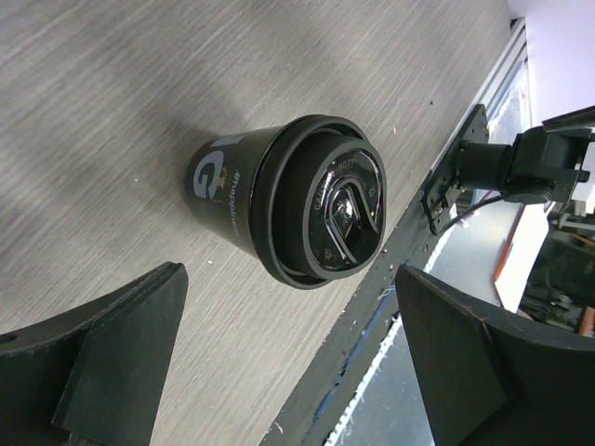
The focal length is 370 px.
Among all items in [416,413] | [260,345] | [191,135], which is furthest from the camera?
[416,413]

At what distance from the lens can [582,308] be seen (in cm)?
266.0

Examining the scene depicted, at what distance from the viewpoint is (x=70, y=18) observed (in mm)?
178

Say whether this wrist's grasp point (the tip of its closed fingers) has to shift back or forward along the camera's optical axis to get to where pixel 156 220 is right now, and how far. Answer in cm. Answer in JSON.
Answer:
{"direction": "forward", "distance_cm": 8.0}

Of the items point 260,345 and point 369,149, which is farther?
point 260,345

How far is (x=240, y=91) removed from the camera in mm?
253

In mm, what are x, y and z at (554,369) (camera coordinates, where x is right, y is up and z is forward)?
(42, -24, 59)

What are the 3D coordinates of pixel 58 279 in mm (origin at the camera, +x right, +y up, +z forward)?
(-130, -29, 196)

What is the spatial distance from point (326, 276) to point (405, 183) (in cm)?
29.0

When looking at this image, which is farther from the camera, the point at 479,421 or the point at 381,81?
the point at 381,81

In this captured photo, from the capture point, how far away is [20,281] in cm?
18.4

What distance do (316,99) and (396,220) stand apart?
0.633 ft

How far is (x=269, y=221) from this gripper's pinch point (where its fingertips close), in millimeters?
23

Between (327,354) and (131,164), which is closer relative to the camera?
(131,164)

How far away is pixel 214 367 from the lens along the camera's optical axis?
11.13 inches

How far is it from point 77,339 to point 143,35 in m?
0.187

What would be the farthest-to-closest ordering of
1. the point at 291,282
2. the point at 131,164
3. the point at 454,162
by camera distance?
the point at 454,162, the point at 131,164, the point at 291,282

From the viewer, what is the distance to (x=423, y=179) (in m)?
0.465

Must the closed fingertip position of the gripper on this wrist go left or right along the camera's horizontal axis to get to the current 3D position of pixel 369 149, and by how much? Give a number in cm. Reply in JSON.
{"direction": "right", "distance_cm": 3.9}

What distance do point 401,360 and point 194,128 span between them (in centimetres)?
42.8

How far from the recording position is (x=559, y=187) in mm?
403

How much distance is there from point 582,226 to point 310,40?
131.02 inches

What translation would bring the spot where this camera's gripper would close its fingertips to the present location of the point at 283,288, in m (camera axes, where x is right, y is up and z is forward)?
(-0.010, -0.037, 0.171)

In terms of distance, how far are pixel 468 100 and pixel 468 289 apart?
0.330 m

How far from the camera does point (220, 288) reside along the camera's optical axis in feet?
0.895

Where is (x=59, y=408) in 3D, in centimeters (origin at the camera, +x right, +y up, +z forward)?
(-4.6, -3.5, 6.9)

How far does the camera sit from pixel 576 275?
236.9 cm
